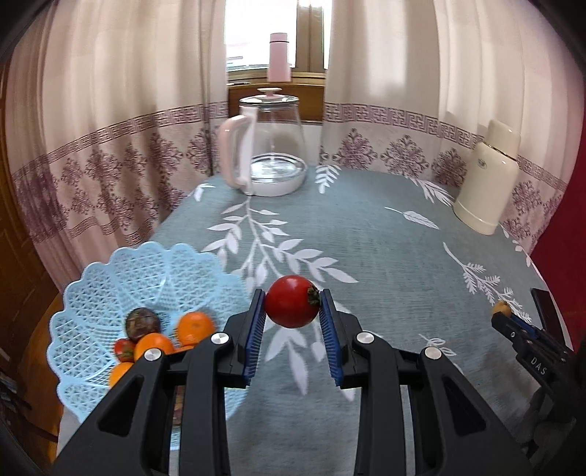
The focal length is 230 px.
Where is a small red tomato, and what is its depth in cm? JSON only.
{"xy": [292, 301], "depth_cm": 11.1}
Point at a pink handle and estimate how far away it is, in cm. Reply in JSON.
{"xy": [234, 123], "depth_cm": 32.7}
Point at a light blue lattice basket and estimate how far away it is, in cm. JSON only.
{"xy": [175, 281], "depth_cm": 23.2}
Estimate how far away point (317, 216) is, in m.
0.379
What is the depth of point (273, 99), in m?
0.351
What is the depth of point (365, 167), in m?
0.606
